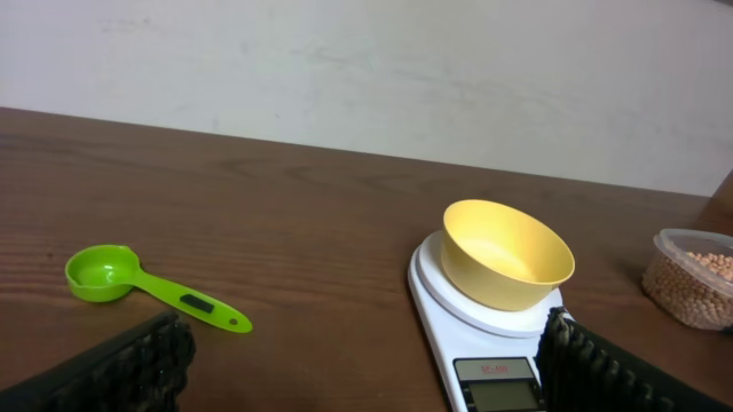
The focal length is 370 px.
**Question:** need to line the fingers up with the white scale near (485,338), which way, left or right?
**Answer:** My answer: right.

**Question:** By how much, and which way, is the yellow bowl near (507,261) off to the side of the gripper?
**Answer:** Just about 0.137 m right.

**Question:** How far ahead of the fingertips is the yellow bowl near (507,261), measured along the gripper's pointing direction?
**Answer:** The yellow bowl near (507,261): 0.236 m.

**Question:** In the gripper frame, how far must I translate up or down so I'm aligned with the white scale near (485,338)?
**Answer:** Should be 0.158 m down.

**Question:** What's the remaining forward stroke to the white scale near (485,338)?
**Answer:** The white scale near (485,338) is 0.154 m ahead.

